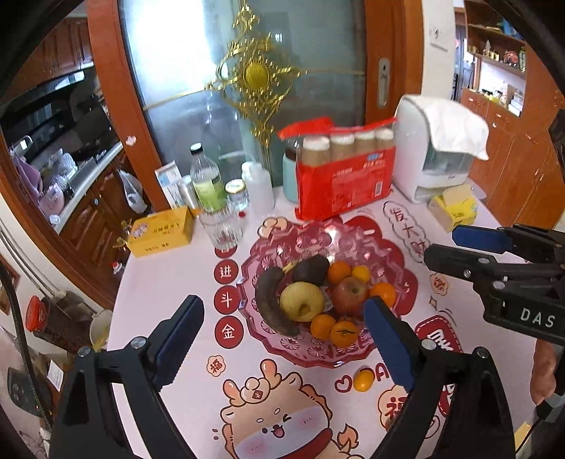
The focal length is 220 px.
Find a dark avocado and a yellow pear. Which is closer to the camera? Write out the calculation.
Dark avocado: pixel (311, 270), depth ~ 37.0 cm
Yellow pear: pixel (302, 302), depth ~ 32.1 cm
Comparison: 32.1 < 37.0
Answer: yellow pear
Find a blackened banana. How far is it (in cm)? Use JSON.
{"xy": [268, 303], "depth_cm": 32.3}
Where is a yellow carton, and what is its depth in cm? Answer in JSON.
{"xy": [160, 231], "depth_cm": 48.3}
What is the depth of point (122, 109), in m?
0.36
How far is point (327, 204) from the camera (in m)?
0.48
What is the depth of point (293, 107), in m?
0.49
